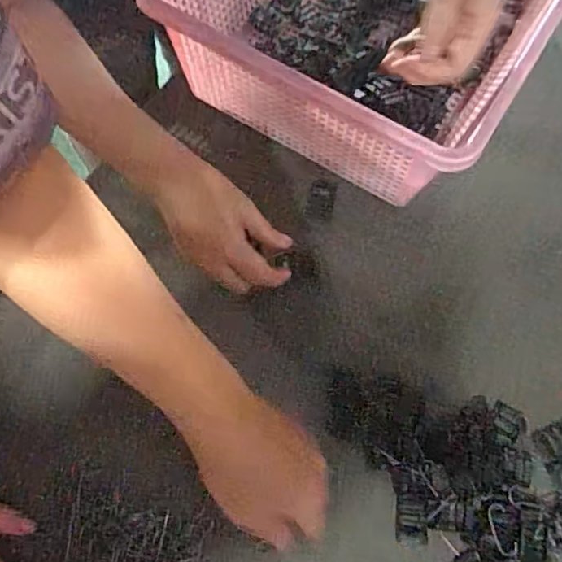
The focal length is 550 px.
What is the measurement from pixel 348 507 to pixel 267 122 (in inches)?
14.03

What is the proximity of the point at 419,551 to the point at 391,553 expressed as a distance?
23 millimetres

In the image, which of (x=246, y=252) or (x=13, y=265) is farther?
(x=246, y=252)

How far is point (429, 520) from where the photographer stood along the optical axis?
0.43 metres

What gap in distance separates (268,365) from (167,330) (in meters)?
0.15

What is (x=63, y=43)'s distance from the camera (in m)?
0.44

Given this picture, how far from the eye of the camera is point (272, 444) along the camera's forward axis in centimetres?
33.2

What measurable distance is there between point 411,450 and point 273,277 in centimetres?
18.5

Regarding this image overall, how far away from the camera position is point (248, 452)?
33.0cm

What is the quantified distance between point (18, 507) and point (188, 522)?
0.14 meters

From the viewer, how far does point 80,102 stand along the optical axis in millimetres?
432

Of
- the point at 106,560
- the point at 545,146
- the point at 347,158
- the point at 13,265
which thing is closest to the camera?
the point at 13,265

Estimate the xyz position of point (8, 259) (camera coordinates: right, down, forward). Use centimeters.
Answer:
(-15.4, -1.1, 30.4)

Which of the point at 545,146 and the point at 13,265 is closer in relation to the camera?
the point at 13,265

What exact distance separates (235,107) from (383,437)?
33.7 centimetres

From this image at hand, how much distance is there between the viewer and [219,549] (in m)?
0.42

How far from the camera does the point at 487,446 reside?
0.46 m

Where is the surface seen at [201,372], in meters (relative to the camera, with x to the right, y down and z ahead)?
(-0.050, 0.058, 0.332)

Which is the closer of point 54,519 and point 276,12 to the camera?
point 54,519

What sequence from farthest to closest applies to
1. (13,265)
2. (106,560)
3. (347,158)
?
(347,158) > (106,560) > (13,265)

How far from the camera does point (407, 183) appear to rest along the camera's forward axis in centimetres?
50.1

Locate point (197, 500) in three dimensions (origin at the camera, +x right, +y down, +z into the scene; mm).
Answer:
(-72, 187, 441)

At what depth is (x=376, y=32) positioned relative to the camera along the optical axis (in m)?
0.62
